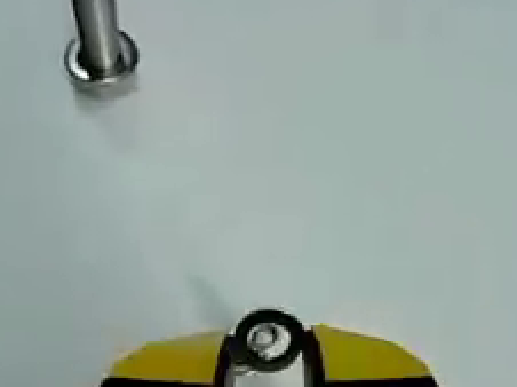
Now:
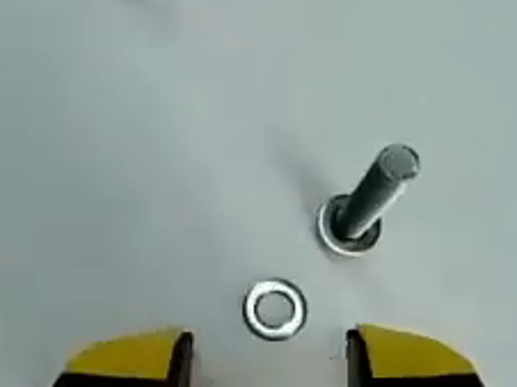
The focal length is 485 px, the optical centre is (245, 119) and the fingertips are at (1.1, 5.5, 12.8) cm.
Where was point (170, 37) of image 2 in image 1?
[128, 158]
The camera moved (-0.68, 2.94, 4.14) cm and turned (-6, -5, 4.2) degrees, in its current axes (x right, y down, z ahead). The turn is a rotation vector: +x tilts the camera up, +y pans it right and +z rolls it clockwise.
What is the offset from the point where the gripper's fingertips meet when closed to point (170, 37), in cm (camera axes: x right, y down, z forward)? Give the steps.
In image 1: (128, 158)
Lens distortion: small
Without the rotation = (128, 158) rotated by (6, 5, -4.2) degrees = (174, 114)
Parallax in y = 114 - 37 = 77 px
Pixels from centre = 114 - 119 = -5 px
Depth = (focal length * move down - pixels from centre * move ahead) / parallax = (485 * 2.94 - (-5) * 4.14) / 77 = (1425.9 - (-20.7)) / 77 = 1446.6 / 77 = 18.8 cm
Right of the camera = (x - centre x) * depth / focal length = (170 - 245) * 18.8 / 485 = -2.9 cm
Down from the camera = (y - centre y) * depth / focal length = (37 - 119) * 18.8 / 485 = -3.2 cm
From the fingertips = (right, down, depth) - fingertips = (-2.9, -3.2, 18.8) - (1.1, 5.5, 12.8) = (-4.0, -8.7, 6.0) cm
Between the fingers? no
